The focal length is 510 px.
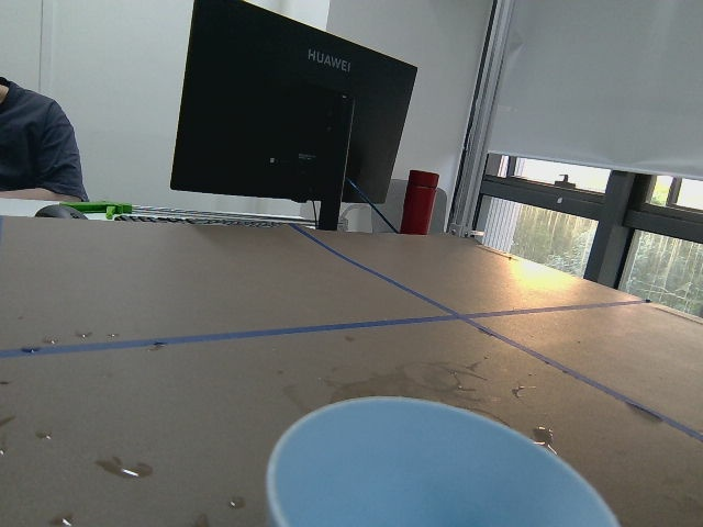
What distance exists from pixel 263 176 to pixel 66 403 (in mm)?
713

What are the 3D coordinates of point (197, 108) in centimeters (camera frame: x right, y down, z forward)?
(-24.9, -24.8, 81.8)

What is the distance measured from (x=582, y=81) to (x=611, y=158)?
0.388 metres

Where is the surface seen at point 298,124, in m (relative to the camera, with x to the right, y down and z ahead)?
(-0.100, -0.257, 0.951)

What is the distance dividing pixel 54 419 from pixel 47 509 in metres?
0.065

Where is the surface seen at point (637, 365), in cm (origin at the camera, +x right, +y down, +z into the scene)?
(26.5, 9.6, 46.9)

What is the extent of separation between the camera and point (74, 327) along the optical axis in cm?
35.7

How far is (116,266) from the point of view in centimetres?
50.6

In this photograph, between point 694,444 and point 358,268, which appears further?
point 358,268

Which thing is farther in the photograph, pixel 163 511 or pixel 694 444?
pixel 694 444

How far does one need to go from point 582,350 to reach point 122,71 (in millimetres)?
2375

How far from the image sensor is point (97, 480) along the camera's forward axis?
0.217 metres

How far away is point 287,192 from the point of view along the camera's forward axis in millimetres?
989

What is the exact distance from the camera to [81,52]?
2.163 m

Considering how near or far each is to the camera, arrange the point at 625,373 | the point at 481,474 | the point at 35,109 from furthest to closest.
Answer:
the point at 35,109, the point at 625,373, the point at 481,474

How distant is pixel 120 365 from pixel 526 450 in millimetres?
254

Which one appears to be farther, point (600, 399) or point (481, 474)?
point (600, 399)

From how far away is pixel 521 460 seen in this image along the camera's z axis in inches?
6.24

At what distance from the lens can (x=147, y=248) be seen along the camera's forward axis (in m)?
0.587

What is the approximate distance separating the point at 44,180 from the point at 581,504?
1535mm

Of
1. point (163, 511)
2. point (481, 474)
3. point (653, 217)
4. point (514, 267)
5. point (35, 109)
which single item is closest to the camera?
point (481, 474)

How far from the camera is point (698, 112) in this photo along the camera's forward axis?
6.104ft

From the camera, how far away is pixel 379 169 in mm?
1137
